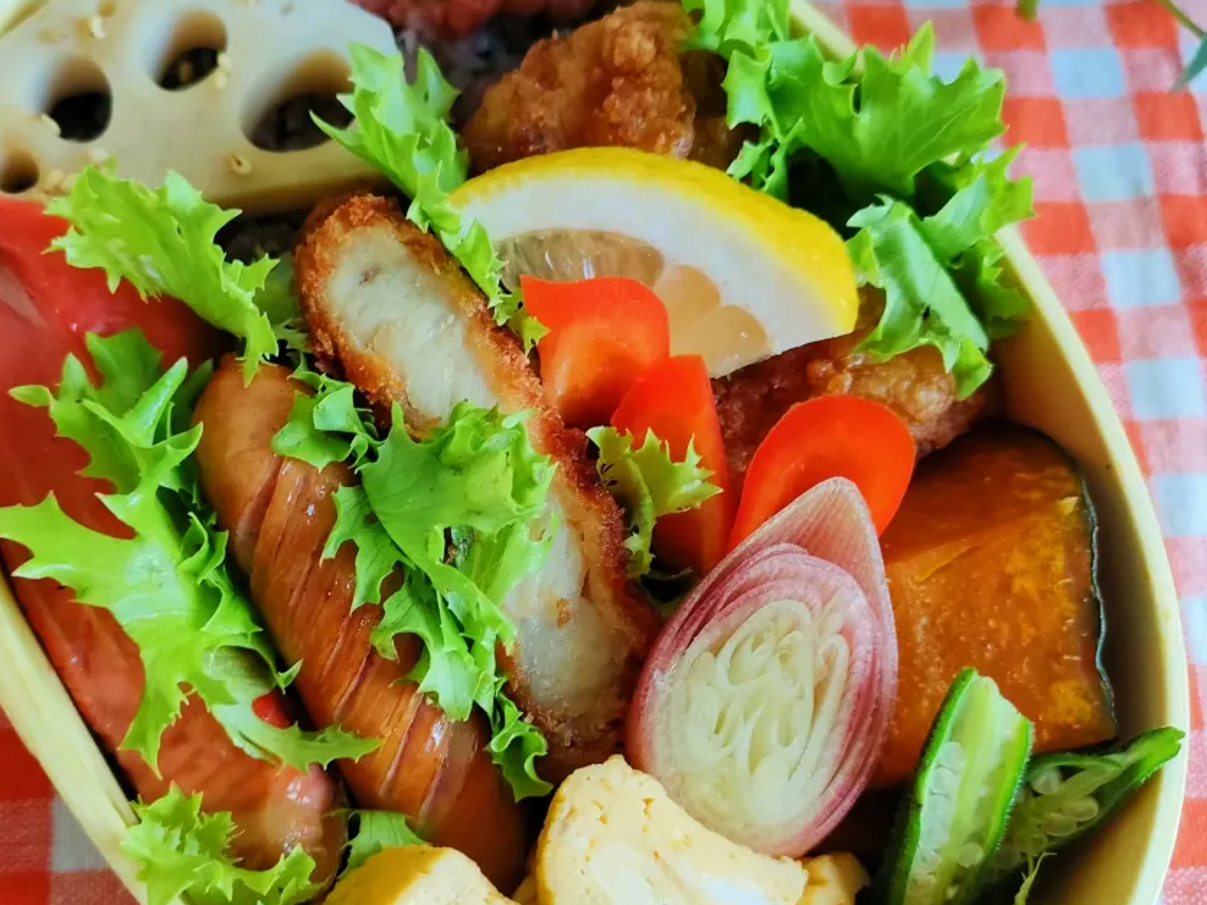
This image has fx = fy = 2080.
What's the depth to the okra slice at pixel <949, 826> (mm)?
Roughly 240 millimetres

What's the camera depth reading for the curly frisée lettuce at pixel <860, 137> (mm)?
Roughly 259 millimetres

I want to know how far the lemon wedge at pixel <672, 245> is from the camera. Answer in mm.
Roughly 250 millimetres

So how far away from us is the simmered kabocha pumpkin at pixel <997, 591> in this picture (mm)?
Roughly 251 millimetres

What is the direct line distance between the simmered kabocha pumpkin at pixel <997, 591> and the okra slice at pixel <949, 826> (mm)?
Roughly 30 millimetres

What depth would a depth sensor at the camera report for pixel <351, 813> (mm)?
Roughly 244 millimetres

I want to know how far pixel <1147, 634> is from the camera. Answer in mm.
Roughly 251 millimetres

